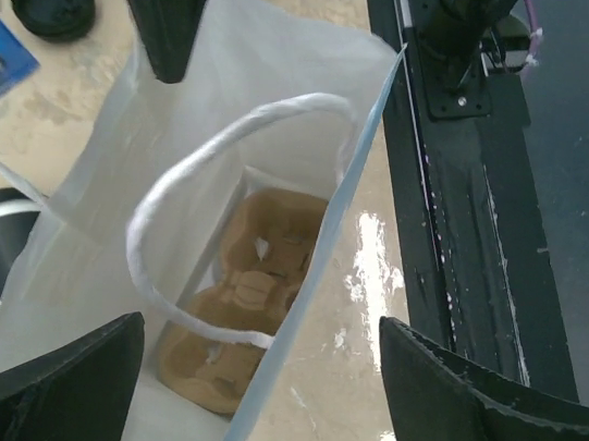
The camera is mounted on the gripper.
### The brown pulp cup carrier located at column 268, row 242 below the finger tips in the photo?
no

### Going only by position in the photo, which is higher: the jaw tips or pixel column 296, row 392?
the jaw tips

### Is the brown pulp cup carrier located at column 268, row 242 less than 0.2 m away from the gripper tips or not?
no

